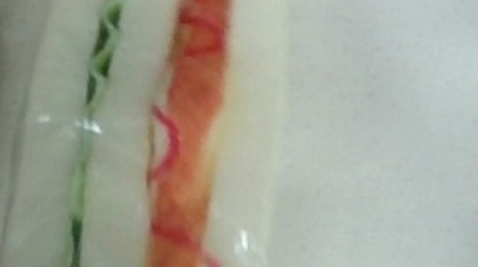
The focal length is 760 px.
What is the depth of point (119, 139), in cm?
13.4
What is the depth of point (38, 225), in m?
0.132
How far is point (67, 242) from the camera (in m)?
0.129
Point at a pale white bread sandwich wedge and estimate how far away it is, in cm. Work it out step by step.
Pixel: (145, 156)
Edges: (14, 183), (273, 220)
Apparent span = √((273 - 14)² + (220 - 183)²) = 262 px
True span ≈ 4.7 cm
Depth = focal length × true span / apparent span = 760 × 4.7 / 262 = 13.6 cm
